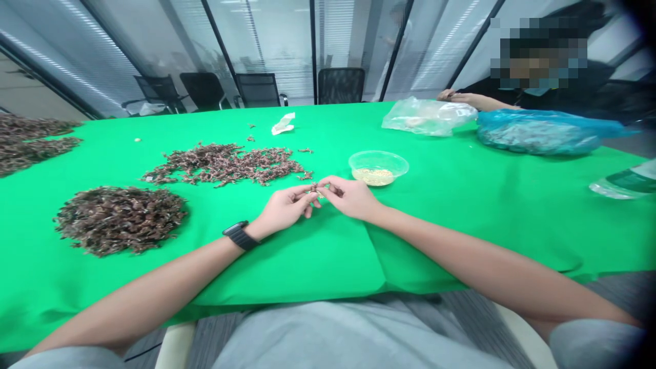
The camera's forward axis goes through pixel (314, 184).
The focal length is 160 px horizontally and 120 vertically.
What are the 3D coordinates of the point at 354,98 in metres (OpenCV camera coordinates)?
(0.364, -1.043, 1.479)

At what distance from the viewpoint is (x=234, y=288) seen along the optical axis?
0.784 feet

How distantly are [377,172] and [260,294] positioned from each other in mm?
415

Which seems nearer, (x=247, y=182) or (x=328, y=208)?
(x=328, y=208)

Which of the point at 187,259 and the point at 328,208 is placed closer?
the point at 187,259

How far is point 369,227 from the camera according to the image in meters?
0.310

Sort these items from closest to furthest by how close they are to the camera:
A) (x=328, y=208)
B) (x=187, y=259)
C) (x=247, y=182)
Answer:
(x=187, y=259) → (x=328, y=208) → (x=247, y=182)

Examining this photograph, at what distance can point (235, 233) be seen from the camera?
9.83 inches

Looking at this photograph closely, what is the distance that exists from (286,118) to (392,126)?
1.454 ft

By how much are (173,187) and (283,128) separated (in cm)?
49.3

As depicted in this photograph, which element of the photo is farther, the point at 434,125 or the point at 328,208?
the point at 434,125

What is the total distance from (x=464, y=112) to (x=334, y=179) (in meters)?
0.611

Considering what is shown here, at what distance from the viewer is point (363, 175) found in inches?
17.07

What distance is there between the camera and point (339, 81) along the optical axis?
1.363m

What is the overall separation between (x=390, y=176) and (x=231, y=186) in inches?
16.42

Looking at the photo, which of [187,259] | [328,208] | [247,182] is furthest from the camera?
[247,182]

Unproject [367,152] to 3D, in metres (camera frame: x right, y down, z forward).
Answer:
(0.134, -0.106, 0.410)

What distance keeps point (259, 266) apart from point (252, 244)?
47mm

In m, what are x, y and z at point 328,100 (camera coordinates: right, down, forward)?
(0.122, -1.026, 1.484)

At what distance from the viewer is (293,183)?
428mm

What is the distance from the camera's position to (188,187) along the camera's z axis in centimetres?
42.9

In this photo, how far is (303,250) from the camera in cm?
27.8

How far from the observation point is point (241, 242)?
24.9 cm
